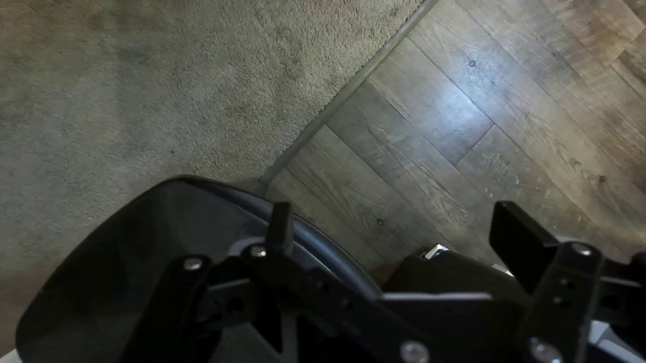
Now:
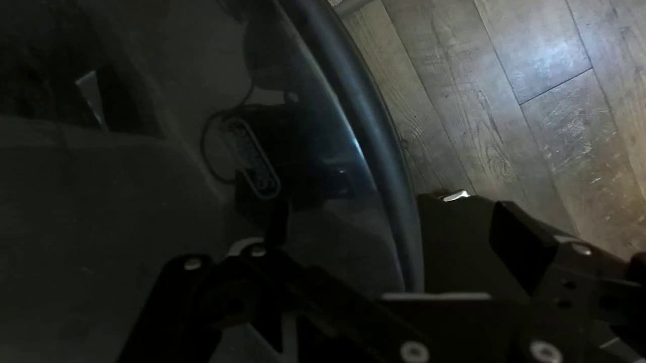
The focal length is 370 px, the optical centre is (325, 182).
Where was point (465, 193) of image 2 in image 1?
[440, 246]
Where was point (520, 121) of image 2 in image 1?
[459, 177]
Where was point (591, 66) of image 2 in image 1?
[493, 123]
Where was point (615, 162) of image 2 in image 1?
[541, 184]
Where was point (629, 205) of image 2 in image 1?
[566, 212]
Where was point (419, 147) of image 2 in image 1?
[392, 221]
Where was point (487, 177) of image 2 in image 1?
[452, 226]
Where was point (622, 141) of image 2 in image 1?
[539, 167]
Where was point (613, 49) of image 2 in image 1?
[503, 107]
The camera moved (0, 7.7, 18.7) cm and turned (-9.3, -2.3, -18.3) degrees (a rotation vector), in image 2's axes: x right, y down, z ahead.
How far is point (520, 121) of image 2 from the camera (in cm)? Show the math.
Same point in image 1: (459, 177)
Lens distortion: small
With the camera's turn undone = (459, 177) rotated by (9.3, 2.3, 18.3) degrees = (481, 163)
Shift in y = 163 - 121 = 42 px
Pixels from centre = 163 - 182 = -19 px
Depth = (focal length * move down - pixels from centre * move ahead) / shift = (370 * 7.7 - (-19) * 18.7) / 42 = (2849 - (-355.3)) / 42 = 3204.3 / 42 = 76.3 cm
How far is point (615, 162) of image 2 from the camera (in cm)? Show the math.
Same point in image 1: (541, 184)
Lens distortion: small
With the camera's turn undone = (541, 184) rotated by (9.3, 2.3, 18.3) degrees = (558, 196)
Shift in x = 558 - 615 = -57 px
Pixels from centre = 558 - 325 = 233 px
Depth = (focal length * move right - pixels from centre * move ahead) / shift = (370 * 0 - 233 * 18.7) / (-57) = (0 - 4357.1) / (-57) = -4357.1 / (-57) = 76.4 cm
